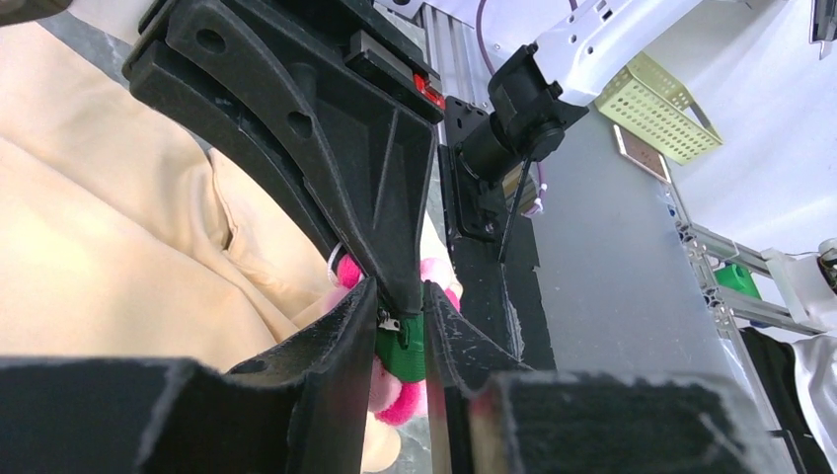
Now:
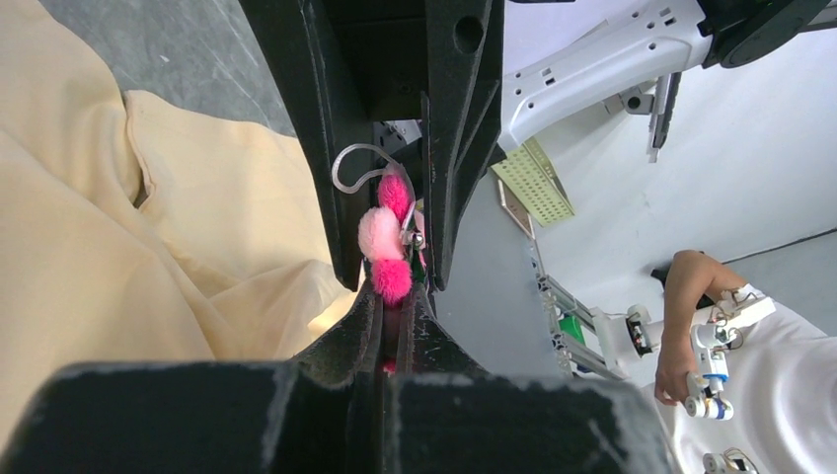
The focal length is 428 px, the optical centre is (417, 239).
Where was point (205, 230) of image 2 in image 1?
[289, 254]
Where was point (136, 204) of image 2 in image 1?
[226, 246]
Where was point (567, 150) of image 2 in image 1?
[707, 66]
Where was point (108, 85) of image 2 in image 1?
[193, 150]
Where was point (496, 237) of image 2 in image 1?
[615, 192]
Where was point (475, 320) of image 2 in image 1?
[591, 290]
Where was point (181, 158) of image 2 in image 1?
[260, 195]
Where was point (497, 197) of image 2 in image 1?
[615, 145]
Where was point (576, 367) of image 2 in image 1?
[749, 323]
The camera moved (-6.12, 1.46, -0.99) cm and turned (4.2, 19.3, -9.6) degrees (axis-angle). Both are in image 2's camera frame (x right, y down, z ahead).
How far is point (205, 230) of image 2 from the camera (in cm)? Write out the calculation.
Match in image 1: (289, 254)
Lens distortion: small
Corrected for the turn = (289, 254) rotated by (-4.2, -19.3, 9.6) degrees = (103, 252)
Disparity in x = 103 - 205 = -102 px
Pixels from centre = 103 - 417 = -314 px
Depth = (focal length * move right - pixels from centre * move ahead) / disparity = (428 * (-6.12) - (-314) * (-0.99)) / (-102) = (-2619.36 - 310.86) / (-102) = -2930.22 / (-102) = 28.7 cm
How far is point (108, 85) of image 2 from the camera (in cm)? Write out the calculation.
Match in image 1: (193, 150)
Lens distortion: small
Corrected for the turn = (193, 150) rotated by (-4.2, -19.3, 9.6) degrees = (-9, 103)
Disparity in x = -9 - 108 = -117 px
Pixels from centre = -9 - 417 = -426 px
Depth = (focal length * move right - pixels from centre * move ahead) / disparity = (428 * (-6.12) - (-426) * (-0.99)) / (-117) = (-2619.36 - 421.74) / (-117) = -3041.1 / (-117) = 26.0 cm
